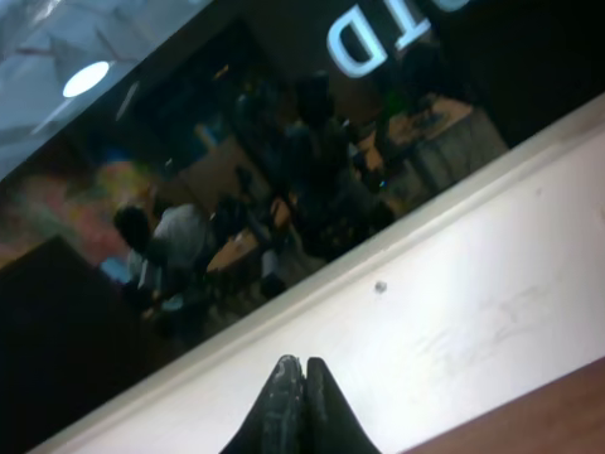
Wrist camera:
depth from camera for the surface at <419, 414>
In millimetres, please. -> I'd say 749 millimetres.
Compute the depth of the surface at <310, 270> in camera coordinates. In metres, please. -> I'd estimate 0.723 metres.
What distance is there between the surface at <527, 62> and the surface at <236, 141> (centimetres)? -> Best guess: 44.8 centimetres.
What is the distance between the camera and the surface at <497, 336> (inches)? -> The camera is 27.0 inches from the surface at <497, 336>.
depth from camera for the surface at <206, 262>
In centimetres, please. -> 73.7 centimetres or so.
